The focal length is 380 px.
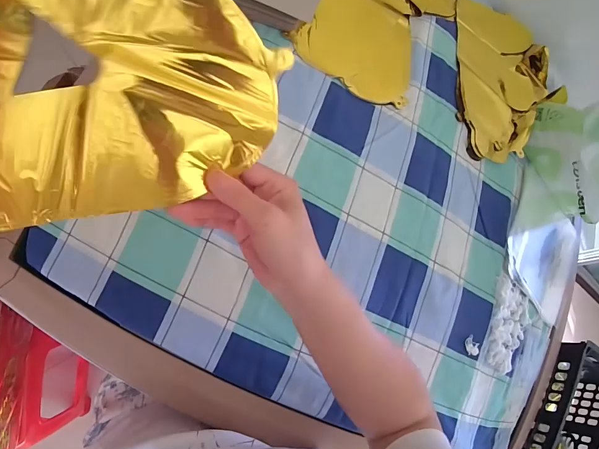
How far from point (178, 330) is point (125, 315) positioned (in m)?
0.06

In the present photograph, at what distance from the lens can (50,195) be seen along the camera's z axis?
0.24m

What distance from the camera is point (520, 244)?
0.56 meters

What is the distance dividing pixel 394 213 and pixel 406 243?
0.04 metres

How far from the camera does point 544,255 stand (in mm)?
598

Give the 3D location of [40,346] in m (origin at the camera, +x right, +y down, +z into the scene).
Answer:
(-0.491, 0.251, 0.593)

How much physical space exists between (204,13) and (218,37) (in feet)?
0.06

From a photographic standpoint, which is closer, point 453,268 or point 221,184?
point 221,184

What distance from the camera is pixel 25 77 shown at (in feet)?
0.66

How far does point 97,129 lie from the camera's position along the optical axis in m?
0.23

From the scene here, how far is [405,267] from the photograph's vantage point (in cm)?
49.4

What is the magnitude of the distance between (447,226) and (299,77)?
0.962ft

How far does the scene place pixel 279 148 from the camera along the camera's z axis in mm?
464

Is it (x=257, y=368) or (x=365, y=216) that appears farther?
(x=365, y=216)

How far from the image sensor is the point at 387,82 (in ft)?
1.75

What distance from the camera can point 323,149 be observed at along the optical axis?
480 mm

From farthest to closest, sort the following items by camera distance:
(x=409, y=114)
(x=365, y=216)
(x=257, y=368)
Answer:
(x=409, y=114), (x=365, y=216), (x=257, y=368)

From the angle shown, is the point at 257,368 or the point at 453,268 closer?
the point at 257,368

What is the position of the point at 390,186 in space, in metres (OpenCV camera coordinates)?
(0.126, -0.050, 0.508)

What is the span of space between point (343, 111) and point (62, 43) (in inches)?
14.72

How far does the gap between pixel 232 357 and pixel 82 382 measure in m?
0.71

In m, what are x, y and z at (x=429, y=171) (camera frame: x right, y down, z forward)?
(0.194, -0.074, 0.537)

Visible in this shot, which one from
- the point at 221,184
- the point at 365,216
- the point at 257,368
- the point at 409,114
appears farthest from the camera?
the point at 409,114
